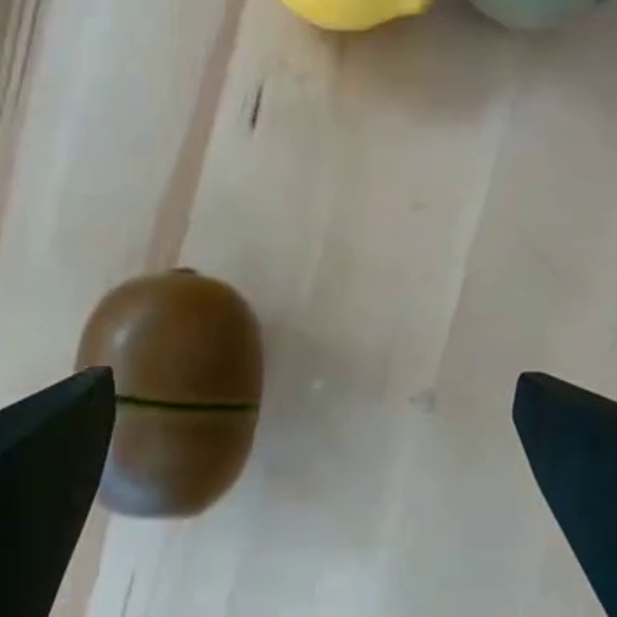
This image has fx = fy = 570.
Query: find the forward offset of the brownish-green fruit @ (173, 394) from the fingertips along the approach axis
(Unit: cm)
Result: 2.2
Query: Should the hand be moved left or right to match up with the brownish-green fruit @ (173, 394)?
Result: left
